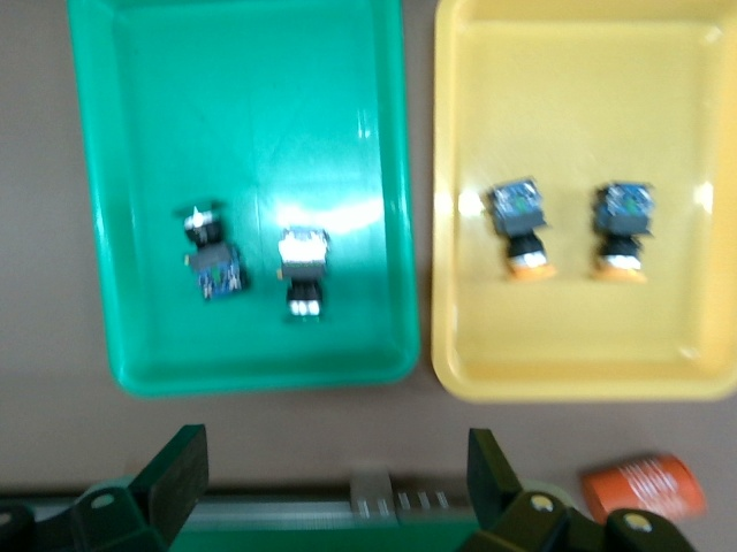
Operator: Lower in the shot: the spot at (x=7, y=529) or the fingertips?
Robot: In the shot, the spot at (x=7, y=529) appears lower than the fingertips.
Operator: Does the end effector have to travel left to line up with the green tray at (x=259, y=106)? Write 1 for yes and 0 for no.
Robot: 1
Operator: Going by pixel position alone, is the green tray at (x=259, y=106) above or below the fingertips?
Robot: The green tray at (x=259, y=106) appears above the fingertips in the picture.
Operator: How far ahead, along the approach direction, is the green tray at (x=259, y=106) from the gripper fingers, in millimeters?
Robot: Estimated 225 millimeters.
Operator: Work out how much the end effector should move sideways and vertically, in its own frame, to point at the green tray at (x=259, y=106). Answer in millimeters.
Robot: Move 79 millimeters to the left and 177 millimeters up.
